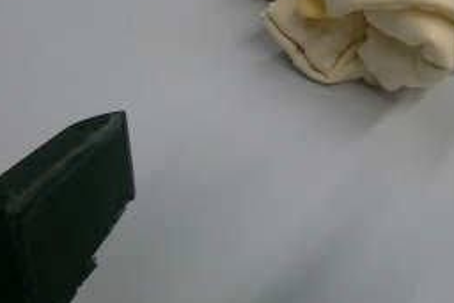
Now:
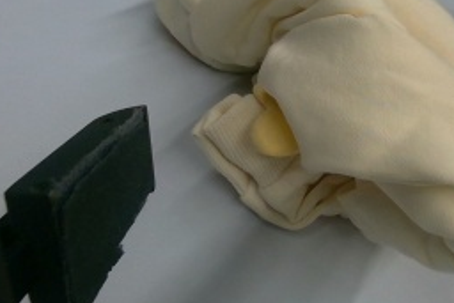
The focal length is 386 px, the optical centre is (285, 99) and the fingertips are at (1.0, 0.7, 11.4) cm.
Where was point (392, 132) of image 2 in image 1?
out of view
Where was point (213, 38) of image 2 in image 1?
out of view
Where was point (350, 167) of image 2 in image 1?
[354, 1]
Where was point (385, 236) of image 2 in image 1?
[389, 69]
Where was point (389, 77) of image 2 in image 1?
out of view
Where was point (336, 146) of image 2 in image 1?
out of view
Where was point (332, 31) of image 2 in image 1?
out of view
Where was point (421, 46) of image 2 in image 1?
out of view
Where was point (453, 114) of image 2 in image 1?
out of view
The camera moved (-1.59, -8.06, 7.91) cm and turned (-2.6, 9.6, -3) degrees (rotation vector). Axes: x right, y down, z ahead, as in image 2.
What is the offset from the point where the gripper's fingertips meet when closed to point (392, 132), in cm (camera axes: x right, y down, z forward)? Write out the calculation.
Match in image 1: out of view, so can't triangulate
Depth: about 12.2 cm
Right of the camera = (x - centre x) * depth / focal length = (392 - 285) * 12.2 / 386 = 3.4 cm
Down from the camera = (y - centre y) * depth / focal length = (132 - 99) * 12.2 / 386 = 1.0 cm
From the fingertips = (right, down, depth) - fingertips = (3.4, 1.0, 12.2) - (1.0, 0.7, 11.4) = (2.4, 0.3, 0.8) cm
Is that point where the fingertips would close? maybe
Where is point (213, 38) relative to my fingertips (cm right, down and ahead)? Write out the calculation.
Match in image 1: out of view, so can't triangulate
Depth: about 20.1 cm
Right of the camera = (x - centre x) * depth / focal length = (213 - 285) * 20.1 / 386 = -3.7 cm
Down from the camera = (y - centre y) * depth / focal length = (38 - 99) * 20.1 / 386 = -3.2 cm
From the fingertips = (right, down, depth) - fingertips = (-3.7, -3.2, 20.1) - (1.0, 0.7, 11.4) = (-4.7, -3.9, 8.7) cm
Is that point where the fingertips would close? no
